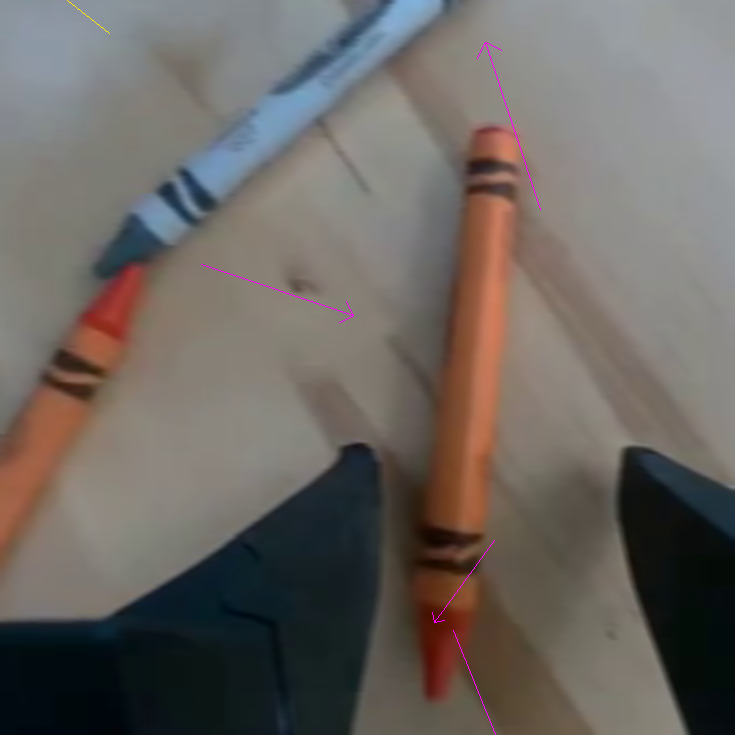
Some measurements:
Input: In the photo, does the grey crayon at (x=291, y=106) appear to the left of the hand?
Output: Yes
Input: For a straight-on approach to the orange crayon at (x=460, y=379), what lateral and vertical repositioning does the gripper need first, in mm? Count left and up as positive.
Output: (+8, +13)
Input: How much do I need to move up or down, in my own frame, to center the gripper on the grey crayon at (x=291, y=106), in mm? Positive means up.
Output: +54
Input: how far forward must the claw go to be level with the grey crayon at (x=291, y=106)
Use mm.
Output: 35
